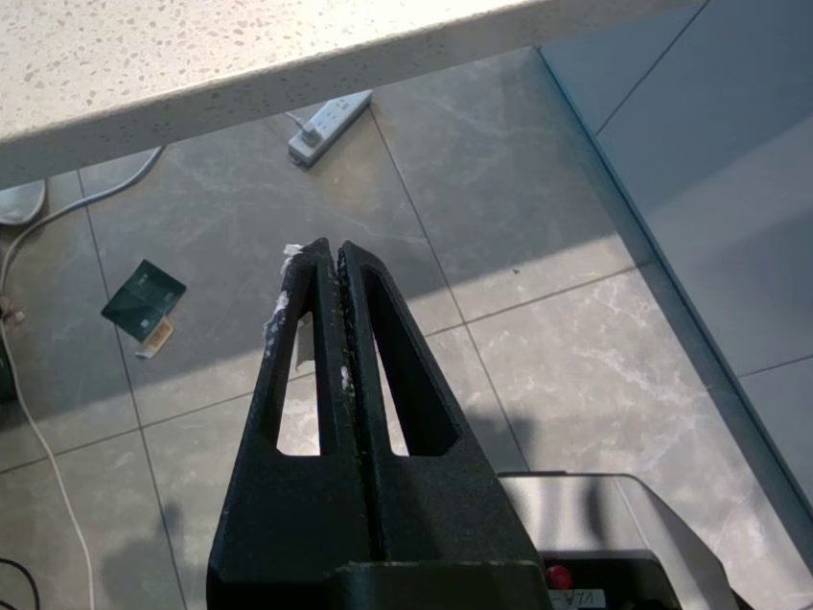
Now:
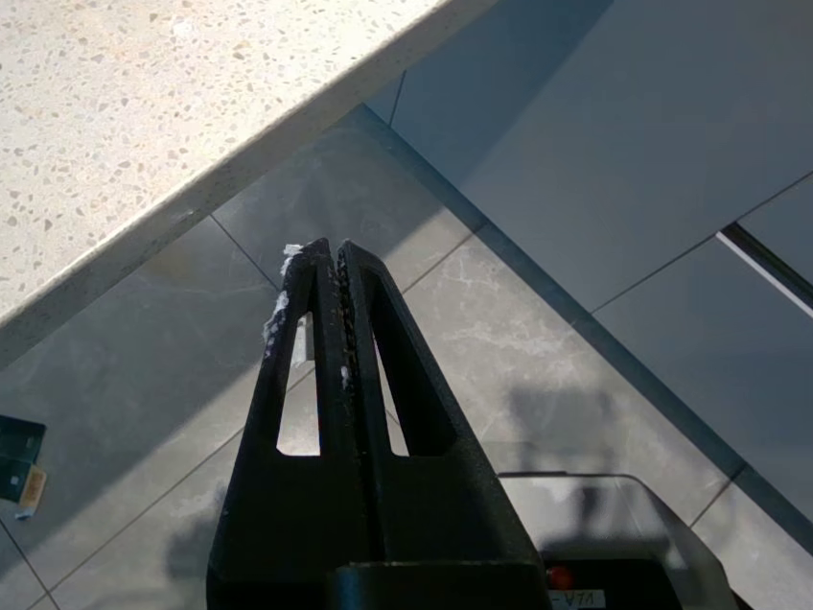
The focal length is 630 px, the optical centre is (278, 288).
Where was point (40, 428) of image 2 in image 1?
[181, 288]
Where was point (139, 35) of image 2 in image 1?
out of view
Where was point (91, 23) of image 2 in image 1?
out of view
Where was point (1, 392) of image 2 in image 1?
[158, 245]
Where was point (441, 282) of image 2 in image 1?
[589, 300]
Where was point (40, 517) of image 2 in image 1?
[156, 363]
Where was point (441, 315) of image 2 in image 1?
[579, 329]
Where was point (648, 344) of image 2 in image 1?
[791, 426]
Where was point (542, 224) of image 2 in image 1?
[723, 272]
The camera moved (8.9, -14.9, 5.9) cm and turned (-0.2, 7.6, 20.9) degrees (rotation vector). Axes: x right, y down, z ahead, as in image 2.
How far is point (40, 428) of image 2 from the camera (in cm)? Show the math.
Same point in image 1: (181, 288)
Lens distortion: small
Corrected for the turn = (181, 288) rotated by (0.2, -7.6, -20.9) degrees = (101, 337)
Parallax in y = 337 - 428 = -91 px
Pixels from centre = 337 - 288 = 49 px
Depth = (focal length · move down - pixels from centre · move ahead) / parallax = (630 · (-14.9) - 49 · 5.9) / (-91) = (-9387 - 289.1) / (-91) = -9676.1 / (-91) = 106.3 cm
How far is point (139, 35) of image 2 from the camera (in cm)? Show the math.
Same point in image 1: out of view, so can't triangulate
Depth ≈ 29.4 cm
